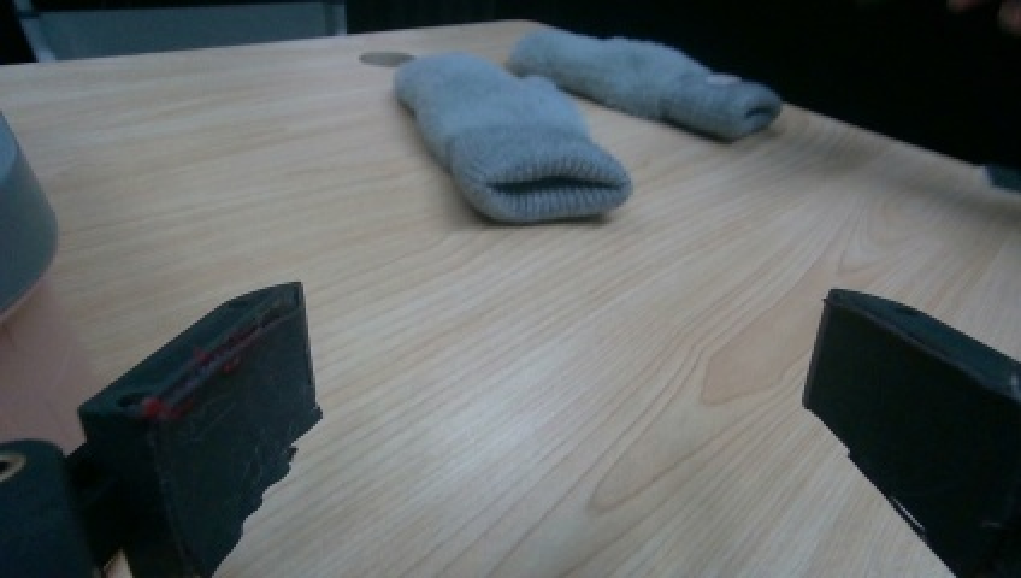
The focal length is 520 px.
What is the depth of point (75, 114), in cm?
31.1
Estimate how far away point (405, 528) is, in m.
0.133
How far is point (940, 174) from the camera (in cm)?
36.9
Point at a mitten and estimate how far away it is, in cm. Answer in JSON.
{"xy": [636, 75], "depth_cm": 39.4}
